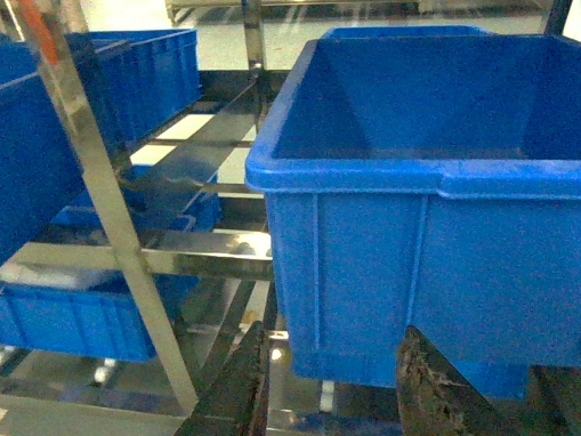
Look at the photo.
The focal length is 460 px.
**Who is nearer to the camera, the surface at (122,356) or the surface at (201,164)?**
surface at (201,164)

**Range to the surface at (412,277)? [inches] Number only.**
12.6

**How far back from the lens is the surface at (198,428)? [inches] Number only.**
2.7

**Distance of the surface at (10,209) from the lens? [inches] Number only.**
20.4

**Judge whether the surface at (233,376) lies more than 1.3 inches away from the camera.**
Yes

**At what distance from the camera does the surface at (210,207) appear? [inches] Number only.**
53.5

**Find the real distance, not the image one, between the surface at (233,376) and the surface at (198,428). [inches] Number only.**
0.5

